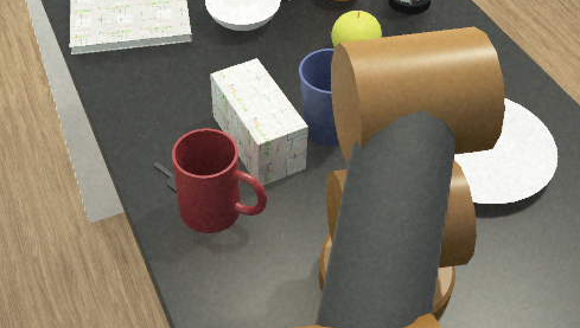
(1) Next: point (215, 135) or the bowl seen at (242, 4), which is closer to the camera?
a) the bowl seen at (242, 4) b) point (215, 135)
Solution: b
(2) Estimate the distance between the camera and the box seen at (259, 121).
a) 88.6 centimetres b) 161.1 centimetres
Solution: a
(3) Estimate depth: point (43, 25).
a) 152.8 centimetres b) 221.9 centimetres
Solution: a
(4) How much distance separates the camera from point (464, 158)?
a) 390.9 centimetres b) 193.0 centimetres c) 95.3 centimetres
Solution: c
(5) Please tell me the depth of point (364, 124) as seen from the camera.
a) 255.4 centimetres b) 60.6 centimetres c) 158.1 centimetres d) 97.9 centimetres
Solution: b
